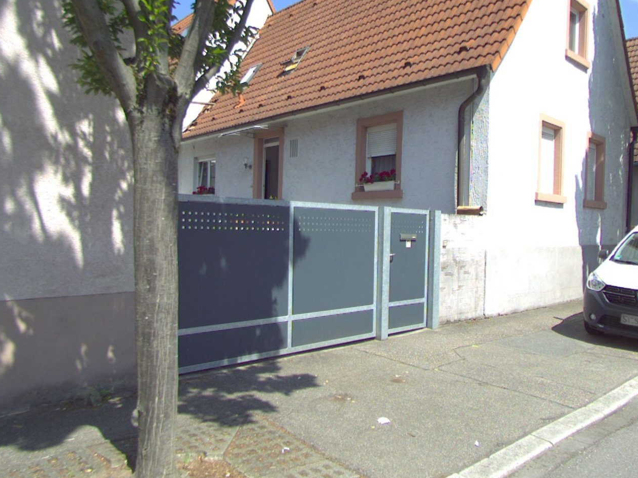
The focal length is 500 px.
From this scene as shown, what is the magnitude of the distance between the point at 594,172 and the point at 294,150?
6.97 meters

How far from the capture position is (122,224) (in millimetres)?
4292

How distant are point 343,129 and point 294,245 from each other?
5.69 m

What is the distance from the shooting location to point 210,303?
499cm

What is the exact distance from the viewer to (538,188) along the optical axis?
31.3 feet

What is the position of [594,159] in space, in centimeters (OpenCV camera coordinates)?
(632, -177, 1177)

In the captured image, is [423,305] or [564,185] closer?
[423,305]

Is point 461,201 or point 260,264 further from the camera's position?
point 461,201

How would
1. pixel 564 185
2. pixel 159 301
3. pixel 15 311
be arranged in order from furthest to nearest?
pixel 564 185
pixel 159 301
pixel 15 311

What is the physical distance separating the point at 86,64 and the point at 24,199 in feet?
6.09

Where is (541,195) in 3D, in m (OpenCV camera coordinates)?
(4.16, -0.79, 9.54)

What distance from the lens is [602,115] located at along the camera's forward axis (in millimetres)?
11612

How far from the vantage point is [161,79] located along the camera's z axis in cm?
243

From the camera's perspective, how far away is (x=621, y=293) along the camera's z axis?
6.72 meters

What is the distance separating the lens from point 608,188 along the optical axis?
39.4 ft

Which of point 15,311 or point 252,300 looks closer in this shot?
point 15,311

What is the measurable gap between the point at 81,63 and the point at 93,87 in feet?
0.42

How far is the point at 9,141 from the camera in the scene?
3668mm

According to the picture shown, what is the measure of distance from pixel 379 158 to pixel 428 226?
3409 mm

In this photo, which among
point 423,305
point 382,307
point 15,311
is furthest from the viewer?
point 423,305

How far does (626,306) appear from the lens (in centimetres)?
670

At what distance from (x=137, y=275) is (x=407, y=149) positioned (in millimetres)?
6441

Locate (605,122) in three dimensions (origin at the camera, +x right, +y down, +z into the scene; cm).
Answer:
(657, -259, 1175)
